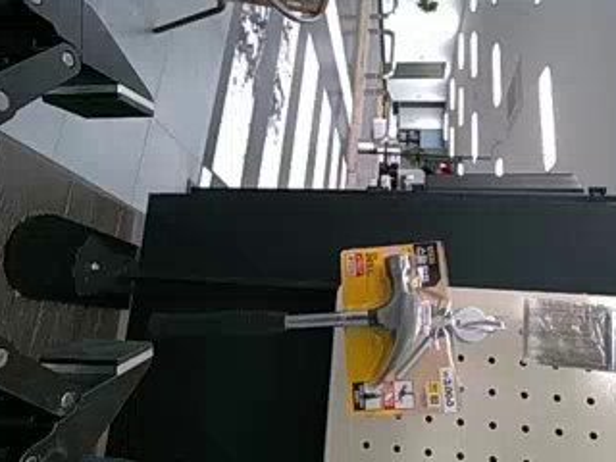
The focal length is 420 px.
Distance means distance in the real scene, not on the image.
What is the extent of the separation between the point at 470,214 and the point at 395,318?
191 mm

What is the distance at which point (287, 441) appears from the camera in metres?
0.447

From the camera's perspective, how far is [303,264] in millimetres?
478

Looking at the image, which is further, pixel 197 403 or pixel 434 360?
pixel 197 403

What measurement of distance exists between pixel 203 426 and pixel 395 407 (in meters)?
0.241

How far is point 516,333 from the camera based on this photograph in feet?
1.303

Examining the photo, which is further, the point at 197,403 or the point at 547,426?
the point at 197,403

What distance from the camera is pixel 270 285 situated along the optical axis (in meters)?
0.465

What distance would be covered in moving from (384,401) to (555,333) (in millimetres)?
145

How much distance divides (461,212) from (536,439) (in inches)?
9.28

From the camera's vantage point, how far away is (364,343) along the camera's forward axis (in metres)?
0.344

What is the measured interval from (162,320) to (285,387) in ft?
0.543

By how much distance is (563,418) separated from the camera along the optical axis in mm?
376

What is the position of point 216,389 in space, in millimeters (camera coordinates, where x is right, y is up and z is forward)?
(-100, -176, 470)

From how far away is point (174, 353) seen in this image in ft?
1.587

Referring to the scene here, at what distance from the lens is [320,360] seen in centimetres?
45.3

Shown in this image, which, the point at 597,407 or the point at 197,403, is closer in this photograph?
the point at 597,407

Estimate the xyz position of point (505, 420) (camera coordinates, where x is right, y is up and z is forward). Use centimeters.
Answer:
(19.0, -18.3, 38.6)

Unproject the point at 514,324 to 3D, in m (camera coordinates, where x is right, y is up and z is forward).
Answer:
(0.205, -0.093, 0.398)

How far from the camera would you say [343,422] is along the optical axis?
42.3cm

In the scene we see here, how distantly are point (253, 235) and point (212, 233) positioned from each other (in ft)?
0.162
